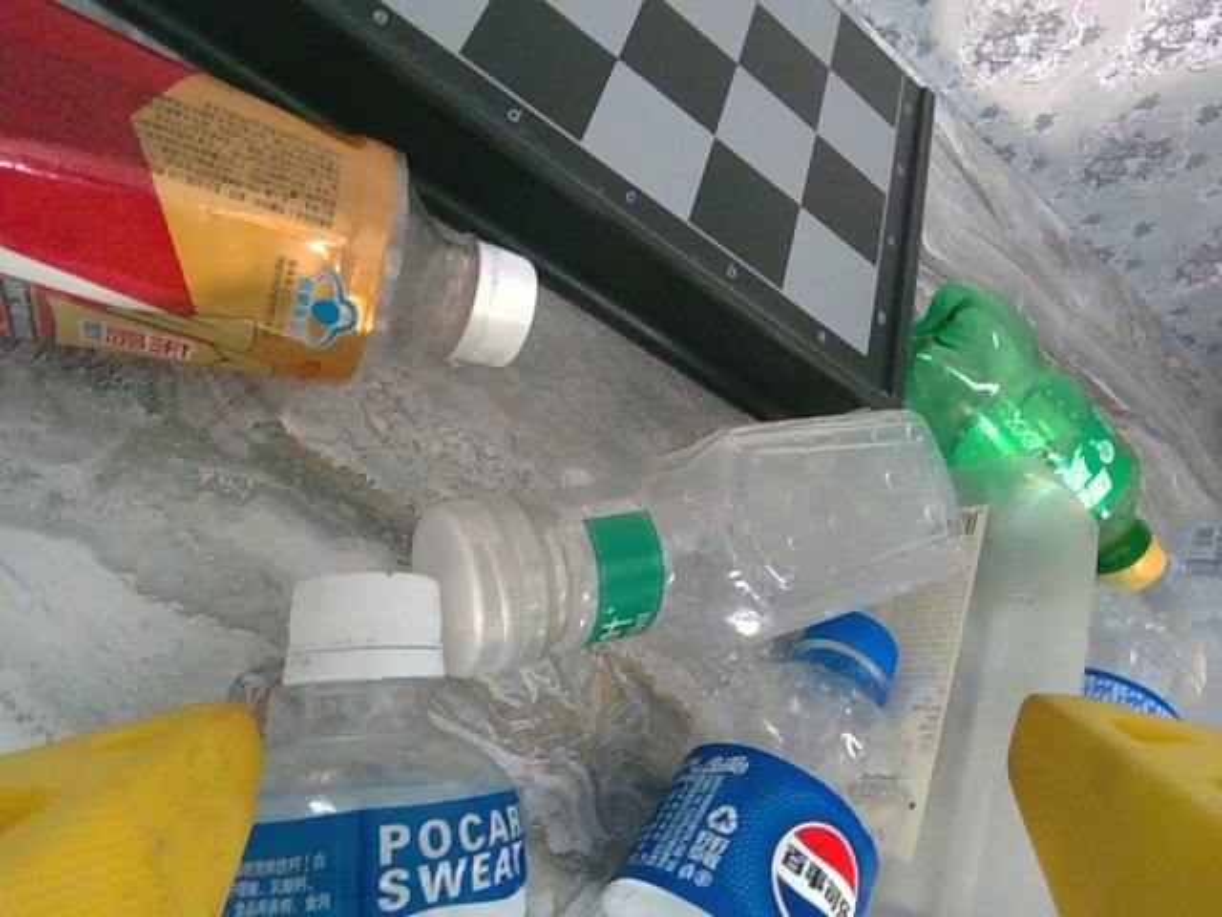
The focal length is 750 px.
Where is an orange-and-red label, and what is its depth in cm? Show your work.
Pixel: (188, 224)
Edges: (164, 357), (206, 78)
Apparent size = √((206 − 164)² + (357 − 78)²) = 282 px
Actual size ≈ 5.5 cm
Depth = focal length × actual size / apparent size = 750 × 5.5 / 282 = 14.6 cm
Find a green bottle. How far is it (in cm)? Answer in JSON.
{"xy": [990, 396], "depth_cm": 28.4}
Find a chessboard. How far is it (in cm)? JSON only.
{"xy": [745, 134], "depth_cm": 25.6}
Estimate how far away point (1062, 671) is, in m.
0.245
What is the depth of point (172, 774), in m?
0.077
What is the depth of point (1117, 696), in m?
0.268
